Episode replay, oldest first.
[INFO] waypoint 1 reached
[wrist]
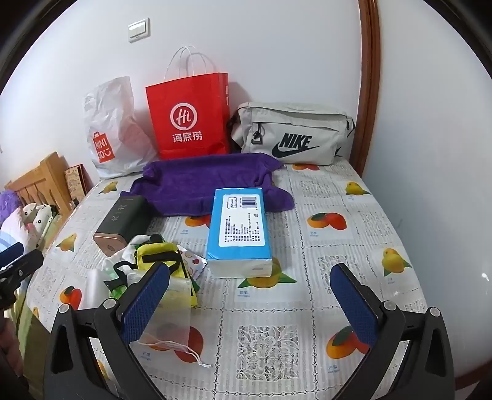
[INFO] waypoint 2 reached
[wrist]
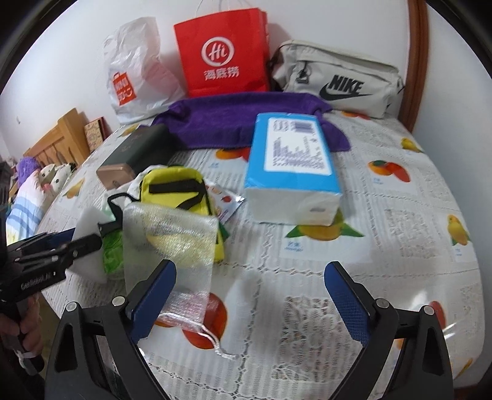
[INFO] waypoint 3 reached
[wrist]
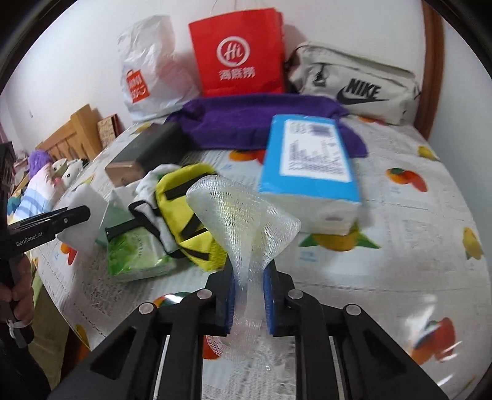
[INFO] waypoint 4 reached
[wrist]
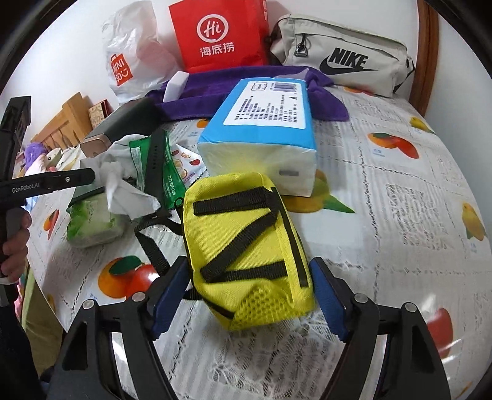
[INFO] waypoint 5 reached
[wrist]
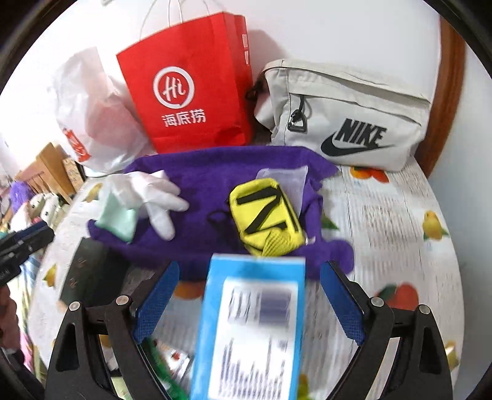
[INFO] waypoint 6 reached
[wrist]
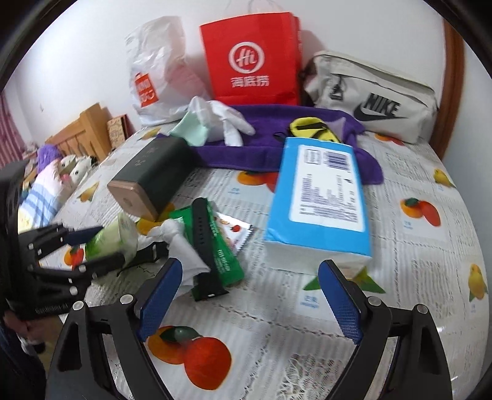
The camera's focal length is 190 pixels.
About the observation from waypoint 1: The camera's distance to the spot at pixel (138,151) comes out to 50.3 cm.
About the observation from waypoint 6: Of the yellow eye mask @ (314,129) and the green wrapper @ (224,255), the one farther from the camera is the yellow eye mask.
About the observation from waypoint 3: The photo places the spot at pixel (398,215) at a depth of 18.3 cm.
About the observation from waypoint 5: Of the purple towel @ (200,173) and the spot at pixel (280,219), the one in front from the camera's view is the spot at pixel (280,219).
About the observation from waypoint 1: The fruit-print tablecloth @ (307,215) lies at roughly 37.9 cm from the camera.
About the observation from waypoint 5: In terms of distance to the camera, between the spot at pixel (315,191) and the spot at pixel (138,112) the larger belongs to the spot at pixel (138,112).
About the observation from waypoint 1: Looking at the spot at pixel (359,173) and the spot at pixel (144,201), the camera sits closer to the spot at pixel (144,201).
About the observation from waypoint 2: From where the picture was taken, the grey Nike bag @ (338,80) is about 34.3 cm away.
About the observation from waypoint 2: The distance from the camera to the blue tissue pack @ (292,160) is 17.9 cm.
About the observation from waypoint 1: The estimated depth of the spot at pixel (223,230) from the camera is 27.4 cm.
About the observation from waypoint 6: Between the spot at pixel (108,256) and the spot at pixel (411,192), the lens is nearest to the spot at pixel (108,256).
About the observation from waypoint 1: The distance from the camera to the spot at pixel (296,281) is 26.9 cm.
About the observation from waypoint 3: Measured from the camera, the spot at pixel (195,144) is 29.9 cm away.
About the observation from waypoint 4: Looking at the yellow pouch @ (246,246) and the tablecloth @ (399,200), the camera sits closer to the yellow pouch.
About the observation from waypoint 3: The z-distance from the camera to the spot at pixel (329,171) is 15.8 cm.
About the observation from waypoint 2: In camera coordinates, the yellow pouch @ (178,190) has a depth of 18.3 cm.
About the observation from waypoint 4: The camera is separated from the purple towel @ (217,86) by 36.3 cm.
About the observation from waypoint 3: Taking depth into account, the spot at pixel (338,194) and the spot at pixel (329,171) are 2.7 cm apart.
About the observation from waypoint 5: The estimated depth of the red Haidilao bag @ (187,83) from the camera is 25.5 cm.
